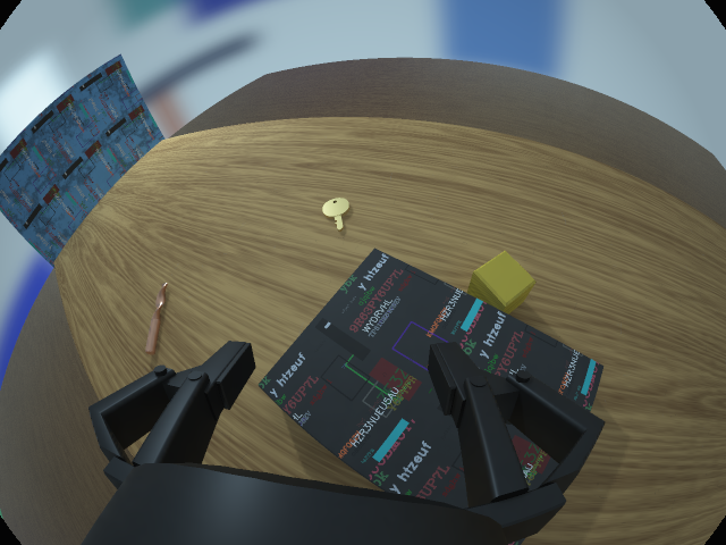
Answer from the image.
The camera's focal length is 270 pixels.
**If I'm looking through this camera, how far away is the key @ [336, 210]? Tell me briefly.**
About 25.4 centimeters from the camera.

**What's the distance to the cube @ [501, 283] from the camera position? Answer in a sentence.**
I'd estimate 15.2 centimeters.

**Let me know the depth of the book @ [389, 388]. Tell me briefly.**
Around 13.3 centimeters.

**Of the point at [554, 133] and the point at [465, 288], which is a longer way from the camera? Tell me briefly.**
Farther: the point at [554, 133]

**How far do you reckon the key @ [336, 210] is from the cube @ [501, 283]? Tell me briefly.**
Just about 16.4 centimeters.

